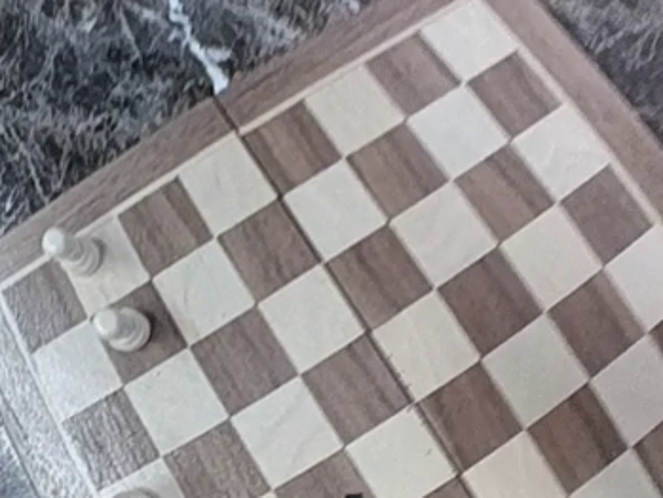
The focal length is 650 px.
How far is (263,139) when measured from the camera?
255 millimetres

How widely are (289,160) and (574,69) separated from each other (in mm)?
127

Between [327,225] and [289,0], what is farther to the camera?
[289,0]

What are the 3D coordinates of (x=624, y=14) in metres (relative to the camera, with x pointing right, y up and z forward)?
(0.149, 0.113, 0.289)

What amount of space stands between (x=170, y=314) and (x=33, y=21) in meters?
0.188

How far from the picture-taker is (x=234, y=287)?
0.789ft

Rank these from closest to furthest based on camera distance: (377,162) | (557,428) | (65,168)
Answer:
1. (557,428)
2. (377,162)
3. (65,168)

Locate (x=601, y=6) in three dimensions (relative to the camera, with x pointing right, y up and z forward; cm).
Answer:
(13.7, 11.6, 29.1)

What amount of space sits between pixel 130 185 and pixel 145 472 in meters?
0.114

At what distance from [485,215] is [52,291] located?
17.2cm

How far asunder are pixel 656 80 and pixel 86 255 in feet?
0.877

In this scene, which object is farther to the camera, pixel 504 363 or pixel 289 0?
pixel 289 0

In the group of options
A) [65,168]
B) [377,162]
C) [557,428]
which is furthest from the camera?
[65,168]

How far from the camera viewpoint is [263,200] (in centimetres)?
24.8

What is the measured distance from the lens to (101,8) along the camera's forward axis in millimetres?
306

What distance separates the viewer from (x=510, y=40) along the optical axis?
0.858ft

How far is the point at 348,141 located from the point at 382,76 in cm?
3.2

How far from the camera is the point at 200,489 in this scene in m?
0.223

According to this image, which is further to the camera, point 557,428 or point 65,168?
point 65,168

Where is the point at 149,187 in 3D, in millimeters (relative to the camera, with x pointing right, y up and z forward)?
(-73, 25, 252)

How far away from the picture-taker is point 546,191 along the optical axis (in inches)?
9.62

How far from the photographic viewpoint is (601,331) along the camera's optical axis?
0.230 m

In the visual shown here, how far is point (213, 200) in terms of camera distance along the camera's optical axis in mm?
249
